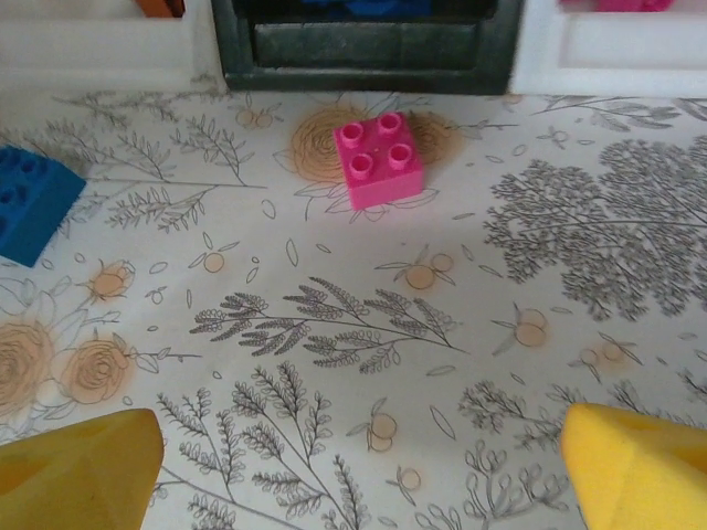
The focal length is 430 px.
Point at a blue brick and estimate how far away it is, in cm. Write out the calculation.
Pixel: (40, 190)
Edge pixels: (9, 258), (45, 157)
Apparent span = sqrt((45 - 9)^2 + (258 - 157)^2) = 107 px
True span ≈ 4.8 cm
Depth = focal length * true span / apparent span = 430 * 4.8 / 107 = 19.3 cm
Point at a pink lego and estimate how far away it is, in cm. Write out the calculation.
Pixel: (381, 162)
Edge pixels: (370, 120), (391, 201)
Apparent span = sqrt((391 - 370)^2 + (201 - 120)^2) = 84 px
True span ≈ 3.5 cm
Depth = focal length * true span / apparent span = 430 * 3.5 / 84 = 17.9 cm
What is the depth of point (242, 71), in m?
0.182
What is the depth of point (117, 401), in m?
0.172
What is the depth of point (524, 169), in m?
0.191
